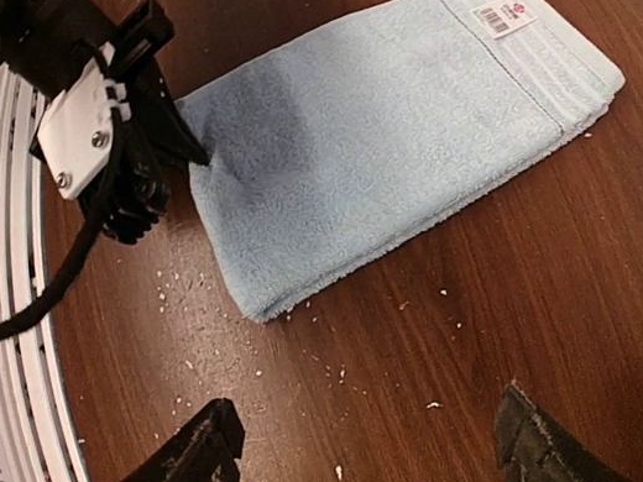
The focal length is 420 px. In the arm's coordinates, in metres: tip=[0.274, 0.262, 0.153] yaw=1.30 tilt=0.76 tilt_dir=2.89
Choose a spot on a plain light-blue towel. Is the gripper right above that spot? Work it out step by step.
Plain light-blue towel: pixel (361, 132)
Spot straight below the gripper: (375, 379)
Gap right in the picture ≈ -0.006 m
Gap up in the picture ≈ 0.148 m
Picture right, in the arm's axes = (cos(yaw), sin(yaw)) = (cos(1.30), sin(1.30)) = (0.267, 0.964)
Picture up, in the arm's axes = (-sin(yaw), cos(yaw)) = (-0.964, 0.267)
Move = gap right × picture right + gap up × picture up = -0.006 × (0.267, 0.964) + 0.148 × (-0.964, 0.267) = (-0.144, 0.034) m
New position = tip + move = (0.274, 0.262) + (-0.144, 0.034) = (0.130, 0.296) m
Distance to move = √((-0.144)² + 0.034²) = 0.148 m
Lined up (within 0.02 m)? 0.148 ≥ 0.02, so no
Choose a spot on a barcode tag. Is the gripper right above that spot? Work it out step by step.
Barcode tag: pixel (503, 15)
Spot straight below the gripper: (375, 379)
Gap right in the picture ≈ 0.103 m
Gap up in the picture ≈ 0.249 m
Picture right, in the arm's axes = (cos(yaw), sin(yaw)) = (cos(1.30), sin(1.30)) = (0.267, 0.964)
Picture up, in the arm's axes = (-sin(yaw), cos(yaw)) = (-0.964, 0.267)
Move = gap right × picture right + gap up × picture up = 0.103 × (0.267, 0.964) + 0.249 × (-0.964, 0.267) = (-0.213, 0.166) m
New position = tip + move = (0.274, 0.262) + (-0.213, 0.166) = (0.061, 0.428) m
Distance to move = √((-0.213)² + 0.166²) = 0.270 m
Lined up (within 0.02 m)? 0.270 ≥ 0.02, so no
